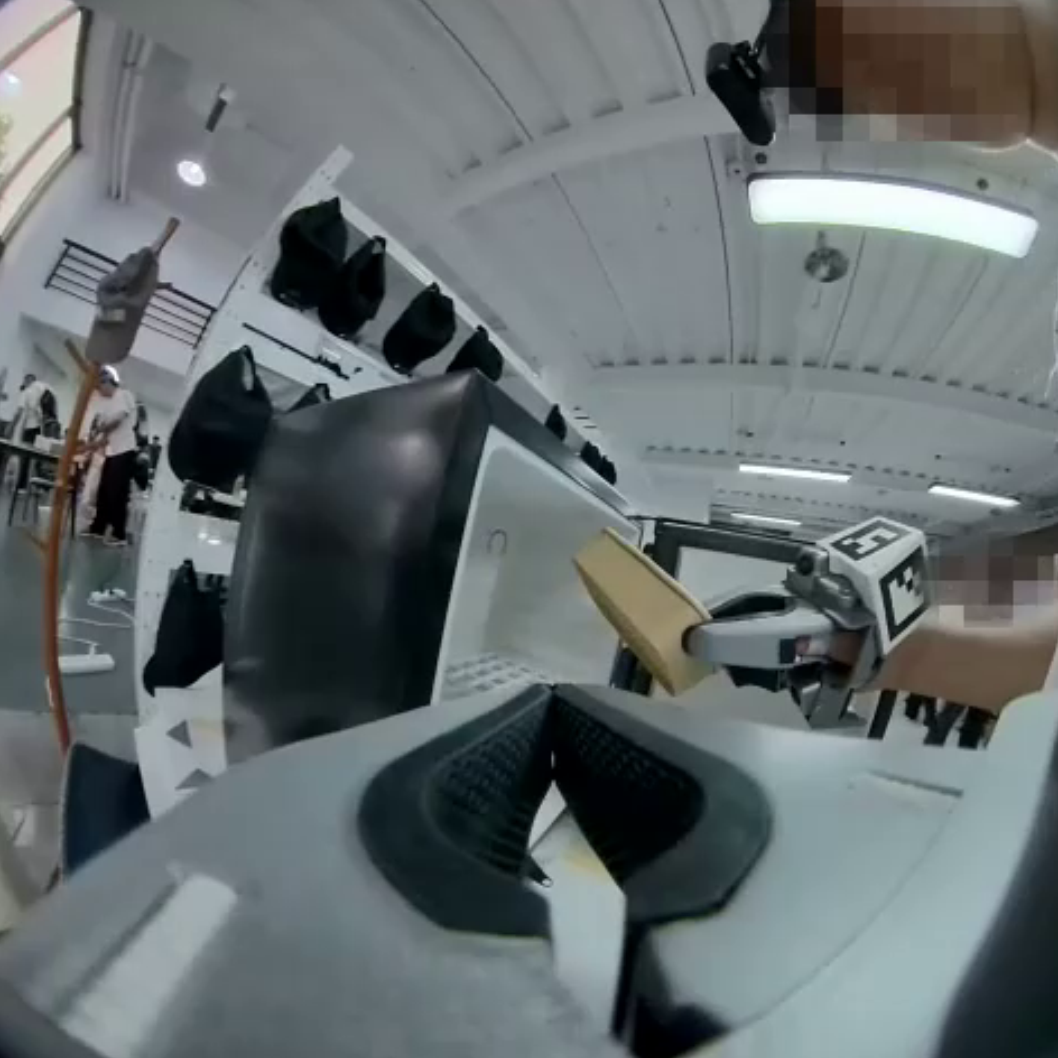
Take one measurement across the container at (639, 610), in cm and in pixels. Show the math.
Real span ≈ 15.0 cm
Opposite edges: (593, 541), (705, 676)
Span in the image = √((705 - 593)² + (676 - 541)²) = 175 px
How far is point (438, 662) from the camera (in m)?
0.16
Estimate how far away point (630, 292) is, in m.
1.95
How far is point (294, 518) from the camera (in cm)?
22.4
